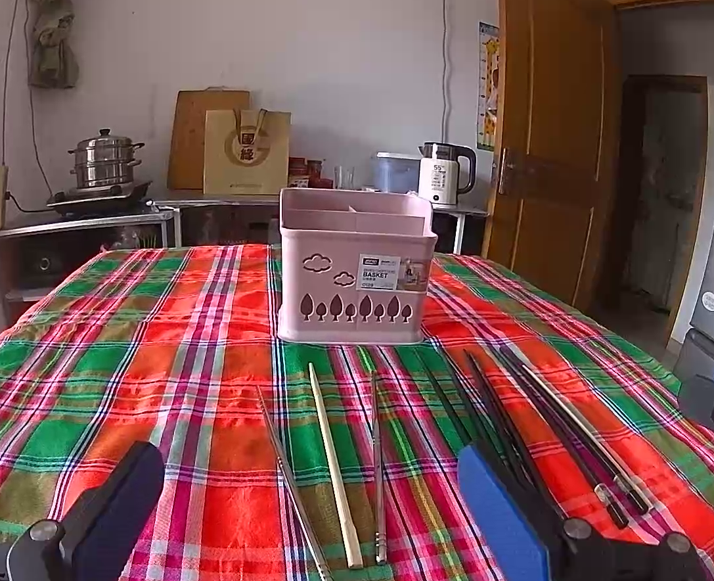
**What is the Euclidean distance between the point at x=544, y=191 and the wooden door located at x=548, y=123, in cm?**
About 29.0 centimetres apart.

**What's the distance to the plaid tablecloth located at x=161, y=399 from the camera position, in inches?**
The depth is 10.4 inches.

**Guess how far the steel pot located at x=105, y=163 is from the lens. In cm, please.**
About 119.3 centimetres from the camera.

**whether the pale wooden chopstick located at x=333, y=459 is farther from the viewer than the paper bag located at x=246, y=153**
No

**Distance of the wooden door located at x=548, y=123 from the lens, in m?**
The camera is 1.440 metres from the wooden door located at x=548, y=123.

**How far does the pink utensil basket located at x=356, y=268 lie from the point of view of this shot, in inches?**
Looks like 14.6 inches.

